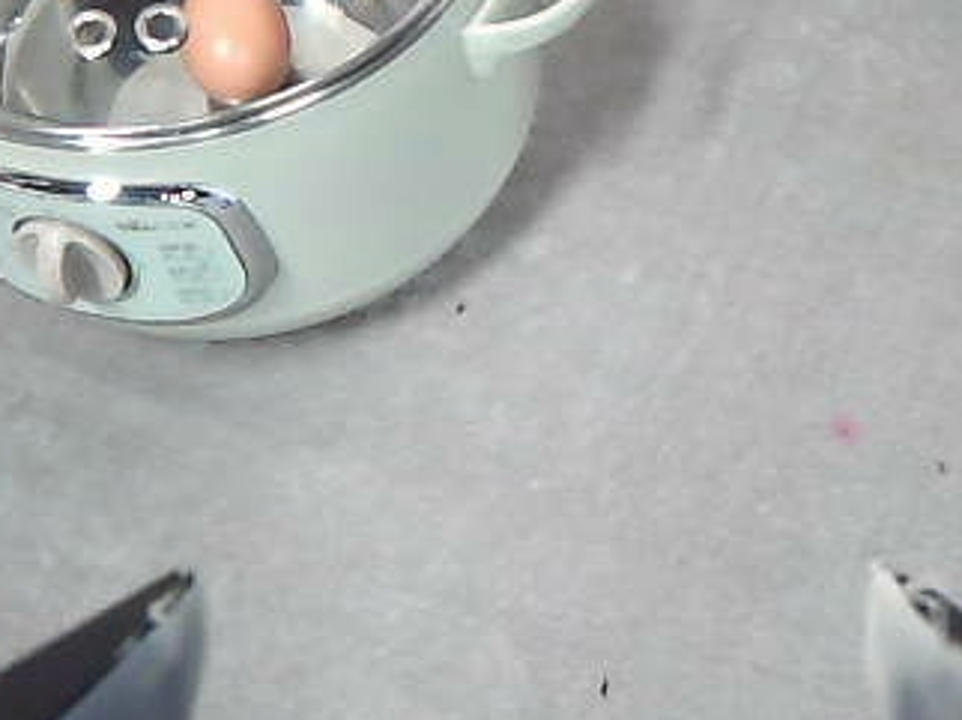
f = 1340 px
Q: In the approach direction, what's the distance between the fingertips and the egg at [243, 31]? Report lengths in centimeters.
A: roughly 40.0 centimeters
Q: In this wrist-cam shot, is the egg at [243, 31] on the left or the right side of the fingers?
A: left
